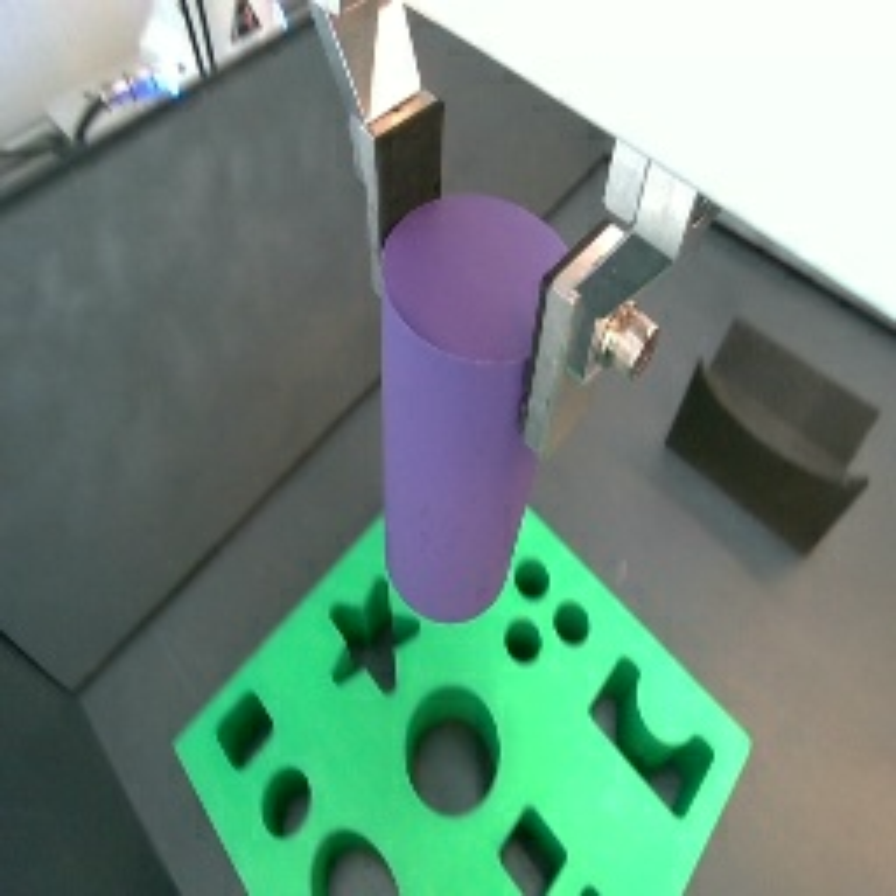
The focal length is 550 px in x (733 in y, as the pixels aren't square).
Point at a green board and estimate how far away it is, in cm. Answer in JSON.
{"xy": [666, 827], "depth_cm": 28.3}
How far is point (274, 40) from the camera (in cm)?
41.8
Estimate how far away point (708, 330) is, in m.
0.51
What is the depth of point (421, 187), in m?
0.15
